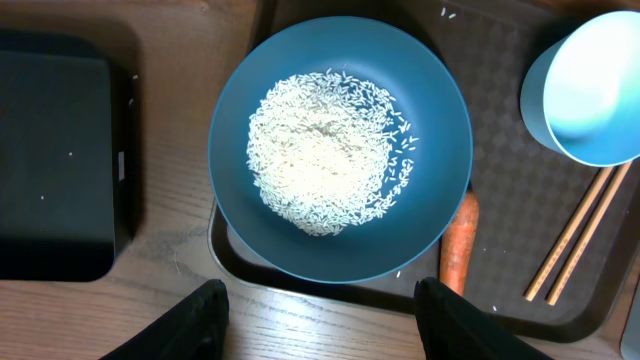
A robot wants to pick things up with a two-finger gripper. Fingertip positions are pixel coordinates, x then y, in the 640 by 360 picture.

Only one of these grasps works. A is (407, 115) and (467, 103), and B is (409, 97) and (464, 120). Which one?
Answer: A

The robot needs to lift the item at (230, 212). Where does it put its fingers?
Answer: [[411, 149], [476, 152]]

